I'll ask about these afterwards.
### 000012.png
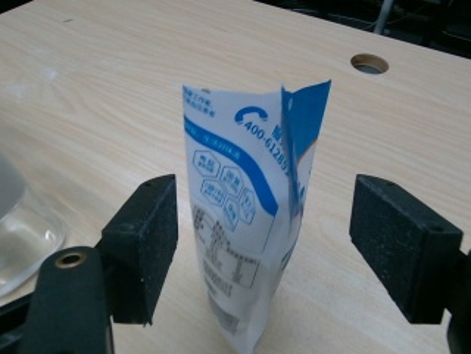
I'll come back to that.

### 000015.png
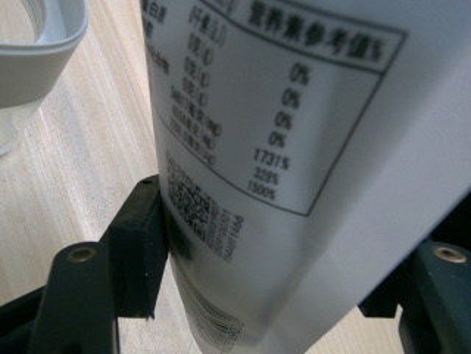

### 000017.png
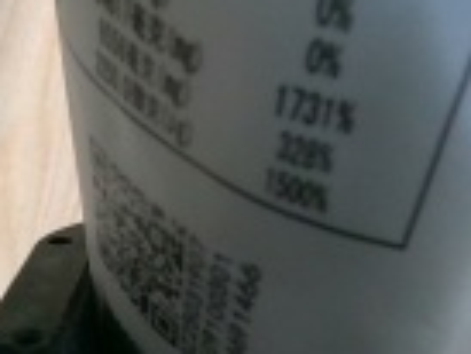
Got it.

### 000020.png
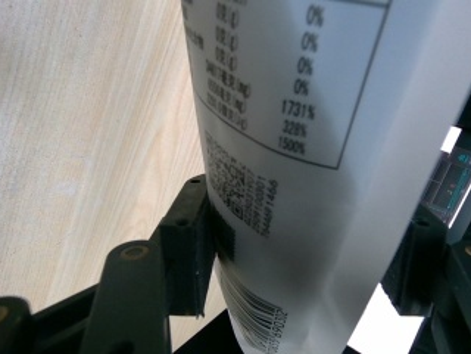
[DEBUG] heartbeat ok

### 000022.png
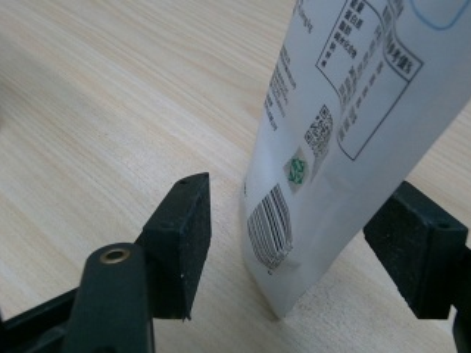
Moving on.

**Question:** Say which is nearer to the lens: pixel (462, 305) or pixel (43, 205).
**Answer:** Pixel (462, 305) is closer to the camera.

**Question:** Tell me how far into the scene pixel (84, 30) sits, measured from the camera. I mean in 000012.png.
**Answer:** About 48.0 cm from the camera.

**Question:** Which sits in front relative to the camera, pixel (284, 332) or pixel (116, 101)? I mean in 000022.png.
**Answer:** Pixel (284, 332) is the nearer one.

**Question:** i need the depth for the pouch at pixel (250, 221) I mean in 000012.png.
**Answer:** It's 11.4 cm away.

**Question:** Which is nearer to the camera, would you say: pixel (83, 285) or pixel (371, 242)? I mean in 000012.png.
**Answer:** The nearer one is pixel (83, 285).

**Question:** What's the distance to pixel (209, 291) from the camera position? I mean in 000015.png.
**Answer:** Pixel (209, 291) sits about 8.1 cm away.

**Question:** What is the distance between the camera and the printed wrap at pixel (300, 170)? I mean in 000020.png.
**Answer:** It's about 5.5 cm away.

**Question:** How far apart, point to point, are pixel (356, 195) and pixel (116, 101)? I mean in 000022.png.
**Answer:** Close to 17.1 cm.

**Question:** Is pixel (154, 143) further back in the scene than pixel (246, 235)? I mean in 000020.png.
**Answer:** Yes.

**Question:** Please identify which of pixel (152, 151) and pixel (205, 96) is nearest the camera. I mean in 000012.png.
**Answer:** It's pixel (205, 96).

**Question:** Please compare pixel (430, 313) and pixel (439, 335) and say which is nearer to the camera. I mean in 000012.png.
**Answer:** The nearer one is pixel (430, 313).

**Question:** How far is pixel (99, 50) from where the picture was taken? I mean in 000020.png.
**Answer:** 17.3 cm or so.

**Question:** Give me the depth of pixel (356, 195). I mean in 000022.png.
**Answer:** The depth is 6.9 cm.

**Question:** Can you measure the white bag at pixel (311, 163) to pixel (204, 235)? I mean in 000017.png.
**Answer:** That's roughly 1.2 cm.

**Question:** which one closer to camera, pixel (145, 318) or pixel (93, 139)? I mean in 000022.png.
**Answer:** I'd say pixel (145, 318).

